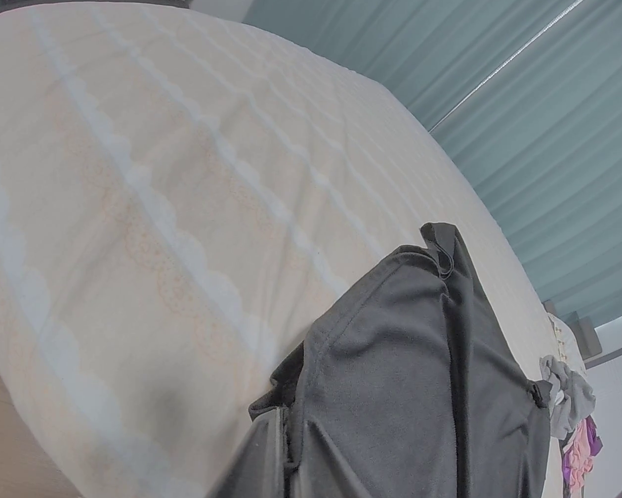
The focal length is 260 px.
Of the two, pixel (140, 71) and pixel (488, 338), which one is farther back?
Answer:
pixel (488, 338)
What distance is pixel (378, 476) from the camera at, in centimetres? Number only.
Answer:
11.0
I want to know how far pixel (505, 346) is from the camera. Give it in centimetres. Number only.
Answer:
32.2
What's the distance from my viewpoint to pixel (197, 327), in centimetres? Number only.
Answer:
10.8
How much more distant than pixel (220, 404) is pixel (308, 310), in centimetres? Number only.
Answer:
5.6
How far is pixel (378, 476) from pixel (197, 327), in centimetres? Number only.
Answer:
13.3
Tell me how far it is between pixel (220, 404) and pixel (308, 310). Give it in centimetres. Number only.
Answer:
7.5
